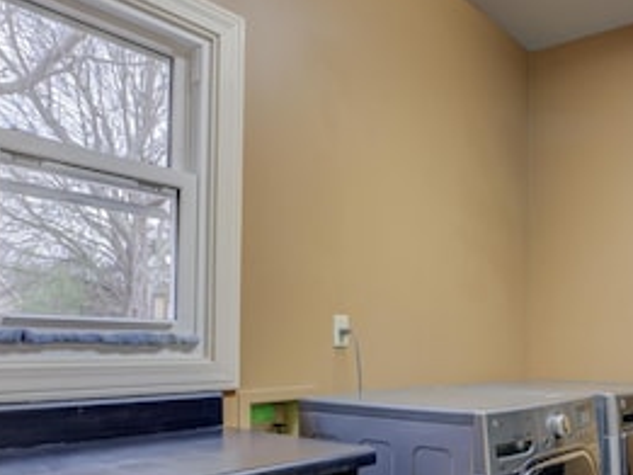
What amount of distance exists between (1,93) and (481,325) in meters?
2.01

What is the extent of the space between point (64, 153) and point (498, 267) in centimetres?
197

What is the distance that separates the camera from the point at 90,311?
194cm

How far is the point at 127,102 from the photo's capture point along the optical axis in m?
2.12

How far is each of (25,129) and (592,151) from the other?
2.43 metres

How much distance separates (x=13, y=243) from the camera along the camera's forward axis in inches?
72.7

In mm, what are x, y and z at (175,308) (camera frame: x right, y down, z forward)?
(-376, 213, 2073)

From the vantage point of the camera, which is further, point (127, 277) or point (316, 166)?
point (316, 166)

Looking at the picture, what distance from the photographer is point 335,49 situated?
8.43ft

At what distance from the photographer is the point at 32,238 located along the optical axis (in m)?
1.88

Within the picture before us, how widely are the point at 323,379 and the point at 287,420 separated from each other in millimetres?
196

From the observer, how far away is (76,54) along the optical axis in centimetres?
205

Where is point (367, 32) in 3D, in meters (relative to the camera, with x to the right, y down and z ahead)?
(0.22, -0.75, 2.69)

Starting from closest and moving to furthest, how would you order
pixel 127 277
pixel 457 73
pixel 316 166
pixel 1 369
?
pixel 1 369 → pixel 127 277 → pixel 316 166 → pixel 457 73

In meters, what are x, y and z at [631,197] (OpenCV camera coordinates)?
(1.49, -0.21, 3.03)

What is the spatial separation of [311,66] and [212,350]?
1033 mm

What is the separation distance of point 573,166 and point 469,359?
1154 millimetres

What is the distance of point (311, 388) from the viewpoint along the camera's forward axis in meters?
2.29

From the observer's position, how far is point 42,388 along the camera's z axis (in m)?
1.76

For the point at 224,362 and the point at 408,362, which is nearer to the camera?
the point at 224,362

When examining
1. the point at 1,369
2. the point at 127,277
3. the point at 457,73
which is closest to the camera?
the point at 1,369

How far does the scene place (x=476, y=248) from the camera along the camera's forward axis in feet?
10.1
